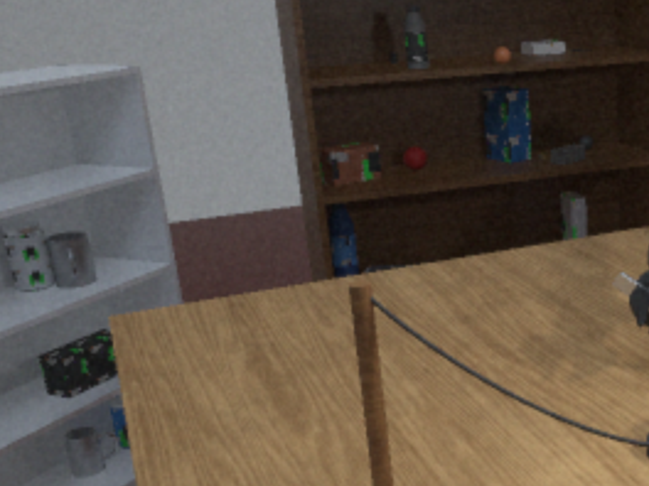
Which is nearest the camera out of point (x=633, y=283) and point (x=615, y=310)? point (x=633, y=283)
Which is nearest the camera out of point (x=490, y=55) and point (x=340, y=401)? point (x=340, y=401)
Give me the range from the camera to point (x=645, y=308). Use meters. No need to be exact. 1.2 m
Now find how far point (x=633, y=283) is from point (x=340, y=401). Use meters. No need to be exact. 0.4 m
